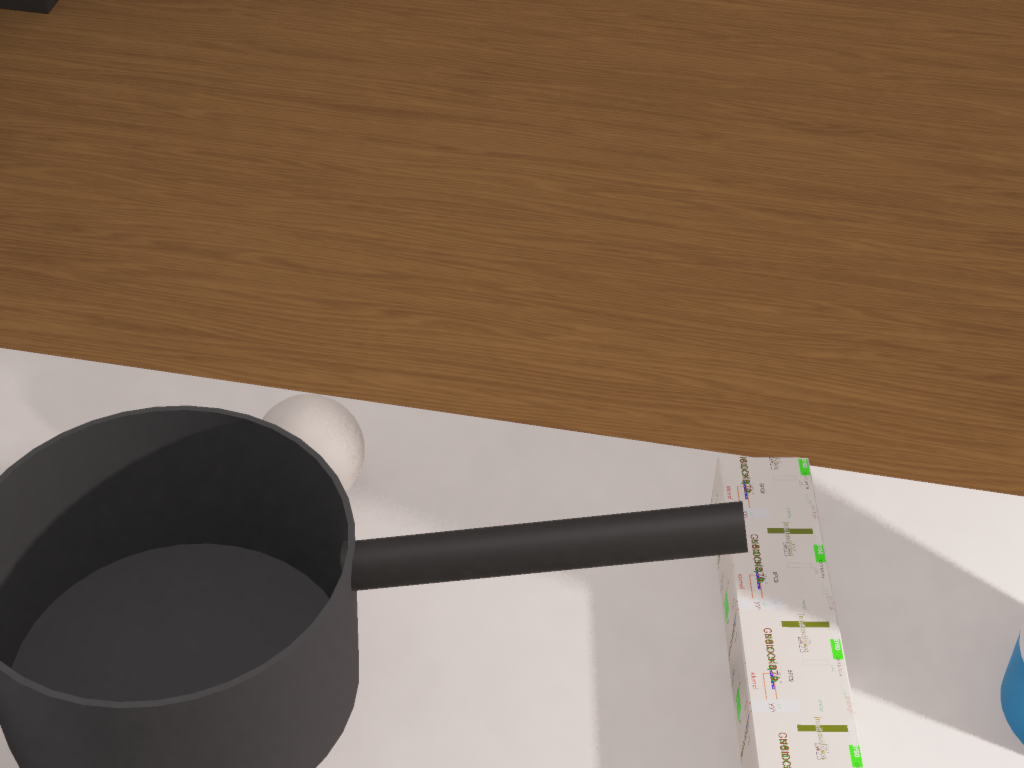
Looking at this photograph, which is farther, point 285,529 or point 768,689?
point 285,529

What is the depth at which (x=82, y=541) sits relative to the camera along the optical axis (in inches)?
31.53

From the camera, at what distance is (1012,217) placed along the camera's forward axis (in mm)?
2233

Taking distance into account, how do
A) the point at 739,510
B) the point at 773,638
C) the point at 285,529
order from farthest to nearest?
the point at 285,529 → the point at 773,638 → the point at 739,510

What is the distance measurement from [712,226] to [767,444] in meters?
0.406

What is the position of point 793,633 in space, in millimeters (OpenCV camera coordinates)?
(128, 113, 754)

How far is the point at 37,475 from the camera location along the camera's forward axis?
2.484 feet

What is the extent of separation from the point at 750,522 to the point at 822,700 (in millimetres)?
106

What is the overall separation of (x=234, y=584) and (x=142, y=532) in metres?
0.053

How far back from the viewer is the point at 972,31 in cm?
257.4

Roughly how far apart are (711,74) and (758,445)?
0.773m

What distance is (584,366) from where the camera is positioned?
2.005 m

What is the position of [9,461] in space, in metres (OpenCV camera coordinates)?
(-0.265, 0.041, 0.877)

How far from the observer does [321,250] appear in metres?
2.157

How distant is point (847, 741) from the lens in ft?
2.338

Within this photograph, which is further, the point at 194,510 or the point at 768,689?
the point at 194,510

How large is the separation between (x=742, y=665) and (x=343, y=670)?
0.178m

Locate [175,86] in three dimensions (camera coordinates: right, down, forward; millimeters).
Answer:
(-491, -434, 2426)

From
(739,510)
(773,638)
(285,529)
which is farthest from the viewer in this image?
(285,529)

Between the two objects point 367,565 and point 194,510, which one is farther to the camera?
point 194,510

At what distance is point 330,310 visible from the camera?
6.795 ft

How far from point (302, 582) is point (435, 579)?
0.128 metres

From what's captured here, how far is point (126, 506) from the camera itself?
0.804 meters
